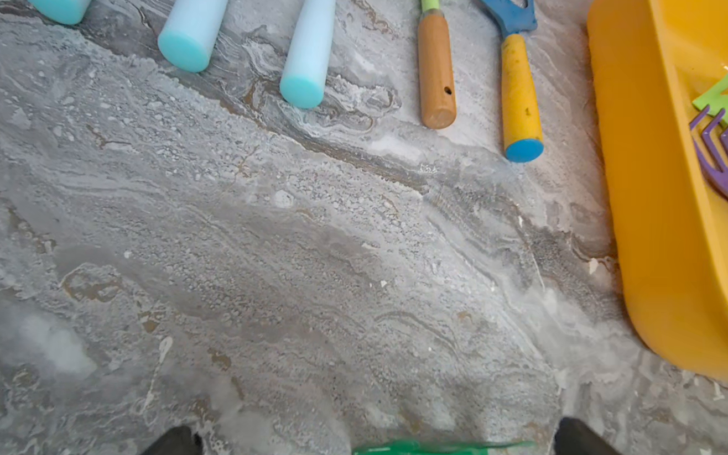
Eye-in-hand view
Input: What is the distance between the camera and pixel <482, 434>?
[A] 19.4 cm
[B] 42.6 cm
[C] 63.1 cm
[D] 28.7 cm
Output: A
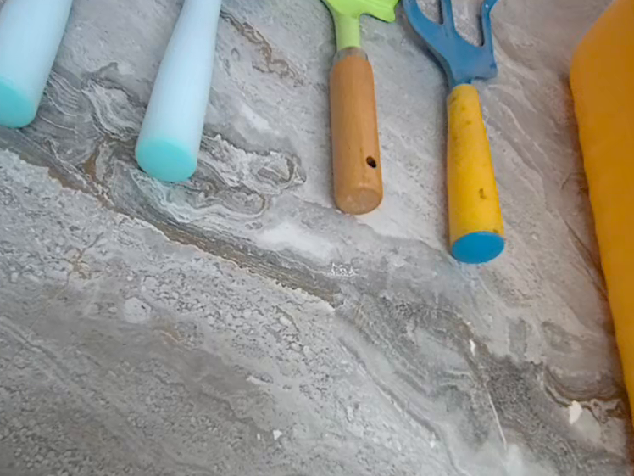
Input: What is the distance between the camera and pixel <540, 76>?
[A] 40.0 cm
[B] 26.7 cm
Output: A
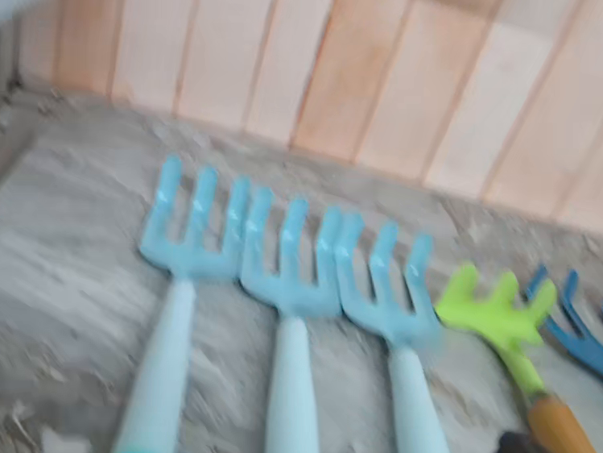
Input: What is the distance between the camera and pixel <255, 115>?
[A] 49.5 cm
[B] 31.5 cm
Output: A
